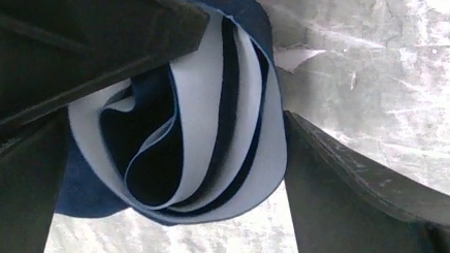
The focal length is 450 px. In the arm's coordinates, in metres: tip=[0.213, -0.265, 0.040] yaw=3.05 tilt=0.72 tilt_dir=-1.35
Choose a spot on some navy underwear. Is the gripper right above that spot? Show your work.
Navy underwear: at (209, 127)
Going straight down, the gripper lands at: (173, 120)
Error right in the picture ~ 0.015 m
Error up in the picture ~ 0.003 m
Picture right, in the arm's axes = (cos(yaw), sin(yaw)) = (cos(3.05), sin(3.05)) = (-0.996, 0.091)
Picture up, in the arm's axes = (-sin(yaw), cos(yaw)) = (-0.091, -0.996)
Move = error right * picture right + error up * picture up = 0.015 * (-0.996, 0.091) + 0.003 * (-0.091, -0.996) = (-0.015, -0.002) m
Target = tip + move = (0.213, -0.265) + (-0.015, -0.002) = (0.198, -0.267) m
Distance to move = sqrt((-0.015)**2 + (-0.002)**2) = 0.015 m
Lined up (within 0.02 m)? 0.015 < 0.02, so yes
